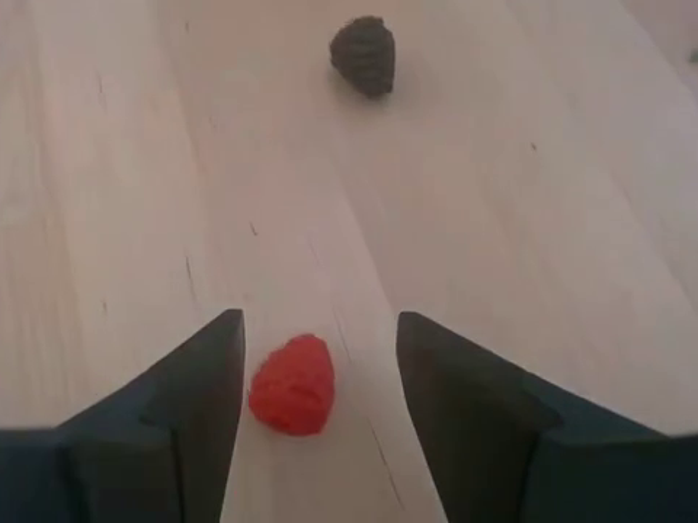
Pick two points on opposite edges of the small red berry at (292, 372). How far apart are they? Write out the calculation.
Real span ≈ 2.6 cm
Opposite edges: (292, 337), (292, 435)
Span in the image = 435 - 337 = 98 px
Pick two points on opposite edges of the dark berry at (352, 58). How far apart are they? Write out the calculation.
Real span ≈ 2.3 cm
Opposite edges: (330, 58), (394, 58)
Span in the image = 394 - 330 = 64 px
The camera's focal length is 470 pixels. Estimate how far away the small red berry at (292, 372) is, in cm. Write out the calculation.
Distance from the camera = focal length · real span / span in the image = 470 · 2.6 / 98 = 12.5 cm
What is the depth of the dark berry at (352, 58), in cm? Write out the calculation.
Distance from the camera = focal length · real span / span in the image = 470 · 2.3 / 64 = 16.9 cm
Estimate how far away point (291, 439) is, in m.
0.133
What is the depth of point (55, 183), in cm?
16.3
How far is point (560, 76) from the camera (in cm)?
18.0
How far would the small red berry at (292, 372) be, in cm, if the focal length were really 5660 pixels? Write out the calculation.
Distance from the camera = focal length · real span / span in the image = 5660 · 2.6 / 98 = 150.2 cm
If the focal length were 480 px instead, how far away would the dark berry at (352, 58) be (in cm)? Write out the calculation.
Distance from the camera = focal length · real span / span in the image = 480 · 2.3 / 64 = 17.2 cm
